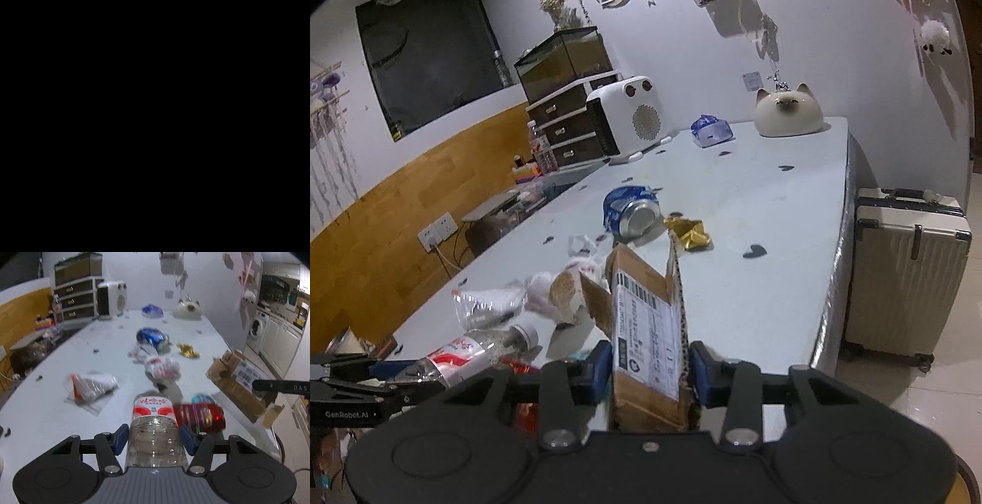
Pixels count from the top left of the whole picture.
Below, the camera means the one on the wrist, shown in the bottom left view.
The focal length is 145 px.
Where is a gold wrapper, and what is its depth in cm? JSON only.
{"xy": [188, 351], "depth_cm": 43.0}
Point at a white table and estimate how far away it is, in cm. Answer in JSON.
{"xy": [48, 407], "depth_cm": 27.2}
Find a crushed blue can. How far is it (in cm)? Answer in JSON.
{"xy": [153, 338], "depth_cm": 41.2}
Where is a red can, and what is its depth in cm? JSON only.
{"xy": [201, 415], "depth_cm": 22.1}
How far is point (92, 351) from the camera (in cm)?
45.6
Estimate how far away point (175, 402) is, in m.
0.297
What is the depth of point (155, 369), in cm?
28.1
